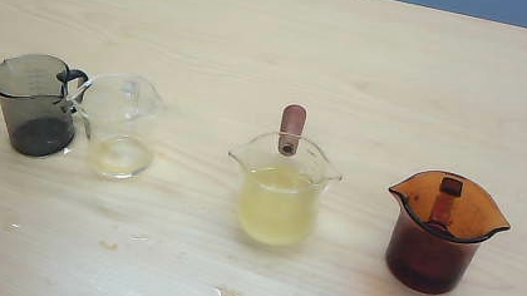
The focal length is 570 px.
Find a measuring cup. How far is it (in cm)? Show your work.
Location: (284, 186)
Edges: (280, 132), (296, 241)
Size in the image = sqrt((296 - 280)^2 + (241 - 132)^2) = 110 px
True size: about 8.1 cm
Depth = focal length * true size / size in the image = 570 * 8.1 / 110 = 42.0 cm
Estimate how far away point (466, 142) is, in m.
0.500
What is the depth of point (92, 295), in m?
0.364
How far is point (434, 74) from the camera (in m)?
0.577
